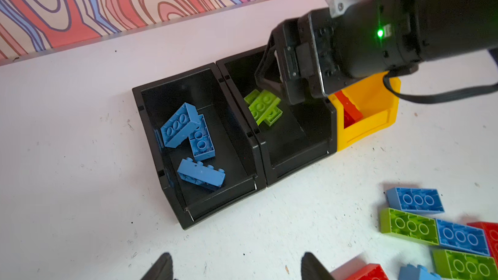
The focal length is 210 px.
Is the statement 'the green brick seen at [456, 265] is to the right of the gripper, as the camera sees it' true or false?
true
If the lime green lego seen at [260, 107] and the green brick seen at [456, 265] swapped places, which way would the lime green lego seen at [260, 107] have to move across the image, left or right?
right
